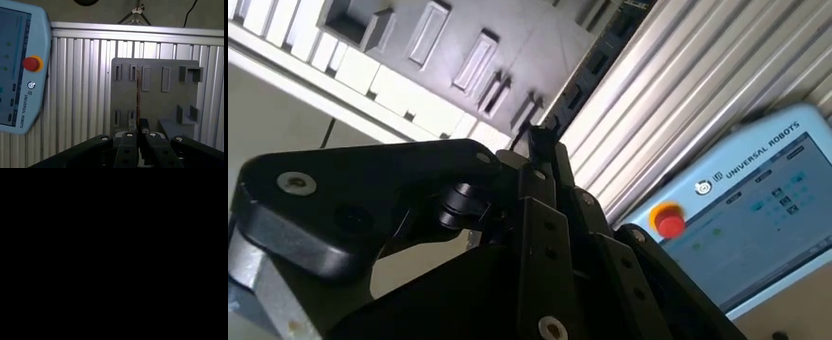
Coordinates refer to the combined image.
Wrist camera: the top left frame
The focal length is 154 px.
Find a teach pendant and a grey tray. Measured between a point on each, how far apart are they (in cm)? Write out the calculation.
Teach pendant: pixel (16, 67), depth ~ 34.2 cm
Grey tray: pixel (155, 103), depth ~ 36.8 cm
Gap in the image plane ~ 32.9 cm
Depth gap = 36.8 - 34.2 = 2.6 cm
Distance = sqrt(gap in the image plane**2 + depth gap**2) = sqrt(32.9**2 + 2.6**2) = 33.0 cm
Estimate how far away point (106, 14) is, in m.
1.148
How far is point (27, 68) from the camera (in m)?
0.318
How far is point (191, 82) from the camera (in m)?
0.363
